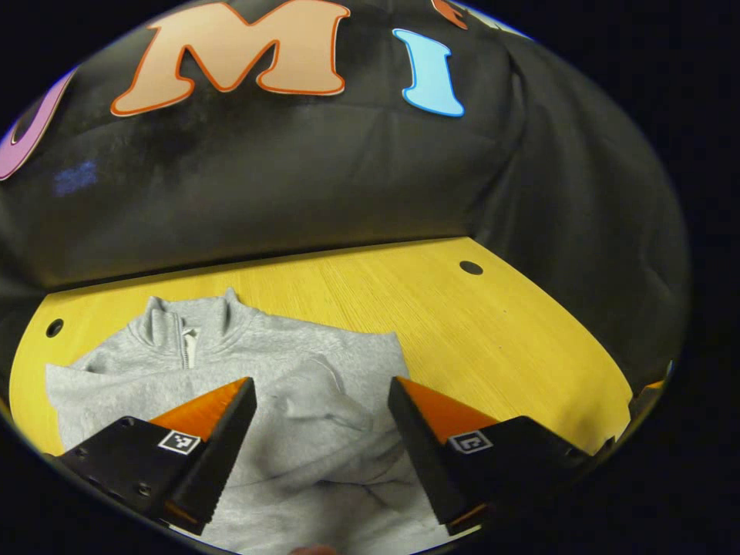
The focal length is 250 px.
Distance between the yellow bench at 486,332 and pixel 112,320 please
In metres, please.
approximately 0.553 m
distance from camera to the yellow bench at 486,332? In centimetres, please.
approximately 32.6 cm
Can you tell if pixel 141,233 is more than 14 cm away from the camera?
yes
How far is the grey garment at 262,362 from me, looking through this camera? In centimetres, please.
approximately 20.8 cm
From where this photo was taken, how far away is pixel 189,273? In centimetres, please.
approximately 33.0 cm
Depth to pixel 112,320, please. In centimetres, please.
approximately 20.4 cm
